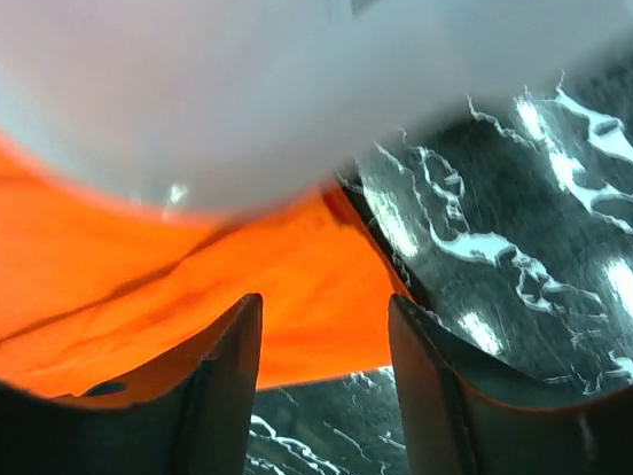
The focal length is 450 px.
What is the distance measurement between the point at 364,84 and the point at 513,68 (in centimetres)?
5.0

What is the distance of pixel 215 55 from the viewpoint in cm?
16.8

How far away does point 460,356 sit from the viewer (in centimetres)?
9.1

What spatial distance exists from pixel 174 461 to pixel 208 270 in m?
0.172

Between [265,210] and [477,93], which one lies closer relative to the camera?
[477,93]

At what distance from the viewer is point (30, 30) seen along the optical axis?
181mm

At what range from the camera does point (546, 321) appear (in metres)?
0.204

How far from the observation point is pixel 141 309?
262 mm

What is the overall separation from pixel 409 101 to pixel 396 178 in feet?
0.104

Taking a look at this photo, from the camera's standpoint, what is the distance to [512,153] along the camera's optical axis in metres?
0.161

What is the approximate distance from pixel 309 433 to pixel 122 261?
0.580 ft

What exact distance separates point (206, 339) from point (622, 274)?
169 mm

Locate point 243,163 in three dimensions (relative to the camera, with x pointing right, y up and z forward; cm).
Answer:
(-3.1, 3.1, 19.3)

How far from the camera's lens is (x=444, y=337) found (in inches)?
4.05

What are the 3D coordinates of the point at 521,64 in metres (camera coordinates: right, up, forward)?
(0.066, 0.056, 0.144)

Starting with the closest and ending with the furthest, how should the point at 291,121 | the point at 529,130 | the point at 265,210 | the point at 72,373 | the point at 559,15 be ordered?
the point at 559,15, the point at 529,130, the point at 291,121, the point at 265,210, the point at 72,373

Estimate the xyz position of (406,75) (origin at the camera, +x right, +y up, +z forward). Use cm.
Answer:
(3.1, 5.6, 15.5)

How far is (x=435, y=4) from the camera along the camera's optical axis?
140mm

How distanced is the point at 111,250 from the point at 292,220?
0.362 ft

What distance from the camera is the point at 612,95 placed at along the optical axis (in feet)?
0.466

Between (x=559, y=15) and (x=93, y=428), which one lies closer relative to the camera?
(x=93, y=428)

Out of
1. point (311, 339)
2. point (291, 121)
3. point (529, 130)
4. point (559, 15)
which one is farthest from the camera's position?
point (311, 339)
